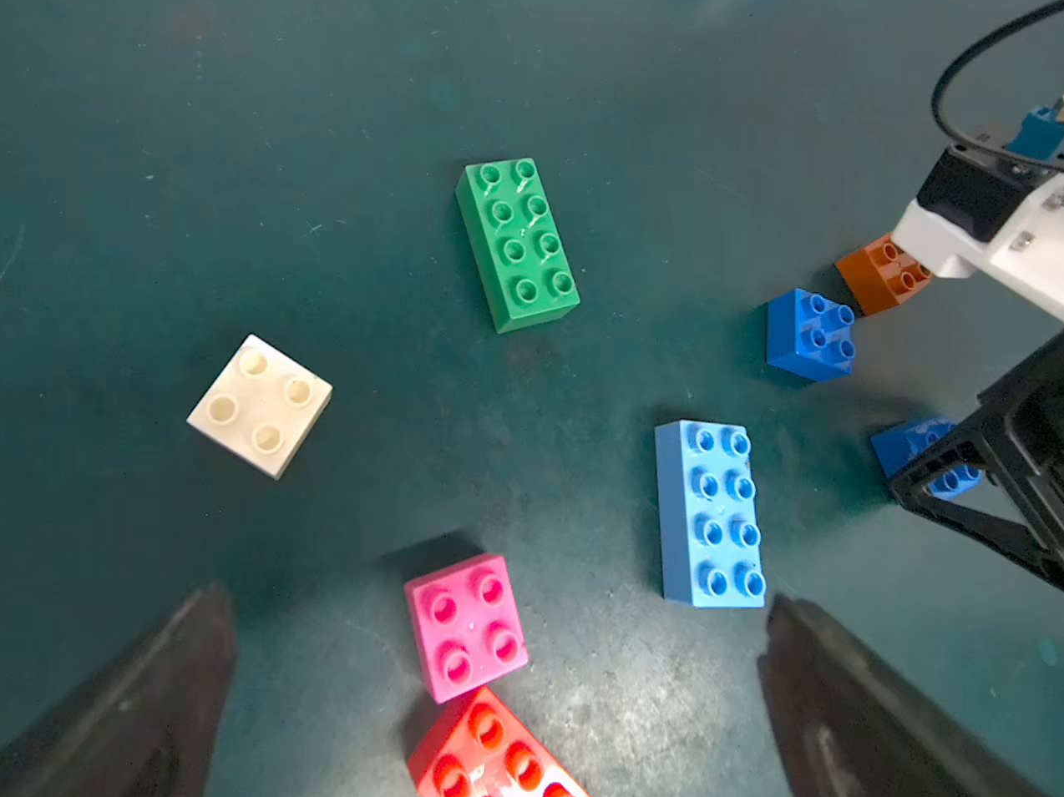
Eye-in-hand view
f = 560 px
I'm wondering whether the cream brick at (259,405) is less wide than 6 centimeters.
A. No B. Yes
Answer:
B.
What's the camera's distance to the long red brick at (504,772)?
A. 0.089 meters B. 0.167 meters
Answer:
B.
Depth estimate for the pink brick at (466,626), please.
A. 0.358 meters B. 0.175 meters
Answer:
B.
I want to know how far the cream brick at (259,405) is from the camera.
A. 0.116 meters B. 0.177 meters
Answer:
B.
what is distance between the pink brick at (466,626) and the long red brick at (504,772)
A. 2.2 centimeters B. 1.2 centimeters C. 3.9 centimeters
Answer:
C.
